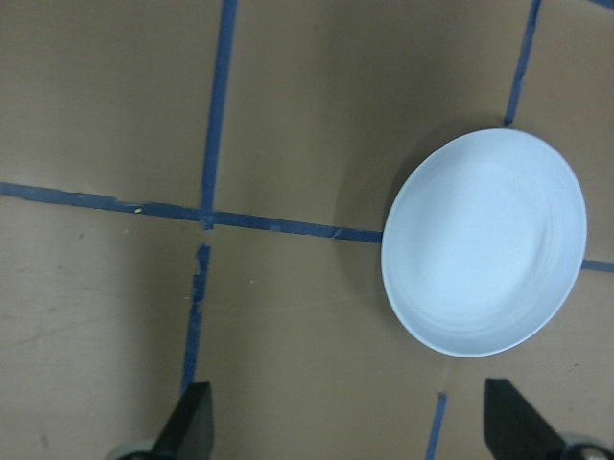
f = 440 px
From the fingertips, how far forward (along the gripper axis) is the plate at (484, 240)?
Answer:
Still 9.9 inches.
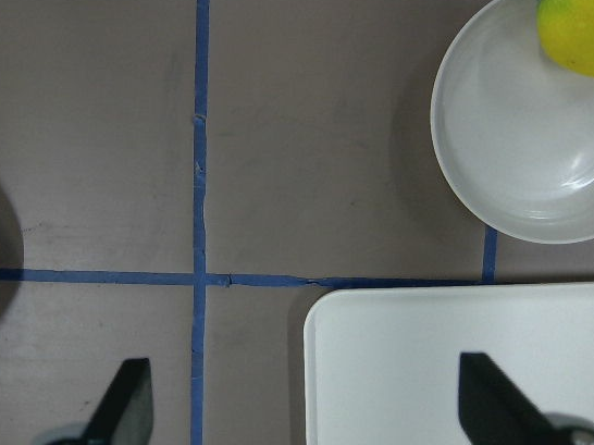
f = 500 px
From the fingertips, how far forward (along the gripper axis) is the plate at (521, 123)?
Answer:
Still 9.9 inches.
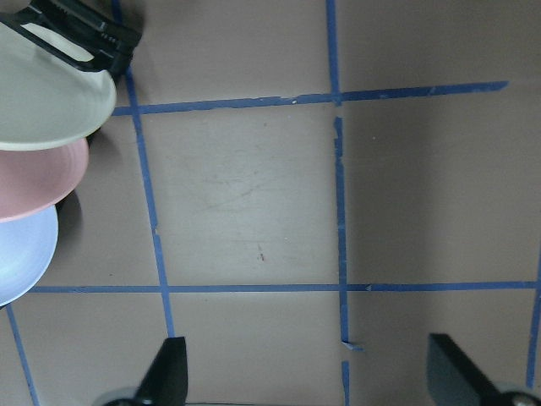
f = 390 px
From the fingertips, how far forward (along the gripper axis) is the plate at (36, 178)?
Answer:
Still 10.4 inches.
